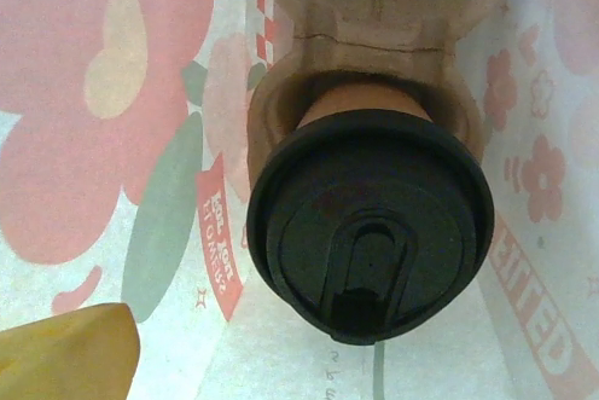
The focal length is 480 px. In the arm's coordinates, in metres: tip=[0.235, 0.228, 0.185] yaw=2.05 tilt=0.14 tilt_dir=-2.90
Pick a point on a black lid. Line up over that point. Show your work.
Black lid: pixel (372, 212)
Going straight down, the gripper lands at: (362, 194)
Gap right in the picture ≈ 0.003 m
Gap up in the picture ≈ -0.007 m
Picture right, in the arm's axes = (cos(yaw), sin(yaw)) = (cos(2.05), sin(2.05)) = (-0.461, 0.887)
Picture up, in the arm's axes = (-sin(yaw), cos(yaw)) = (-0.887, -0.461)
Move = gap right × picture right + gap up × picture up = 0.003 × (-0.461, 0.887) + (-0.007) × (-0.887, -0.461) = (0.005, 0.006) m
Goal = tip + move = (0.235, 0.228) + (0.005, 0.006) = (0.240, 0.234) m
Distance to move = √(0.005² + 0.006²) = 0.008 m
Lined up already (within 0.02 m)? 0.008 < 0.02, so yes
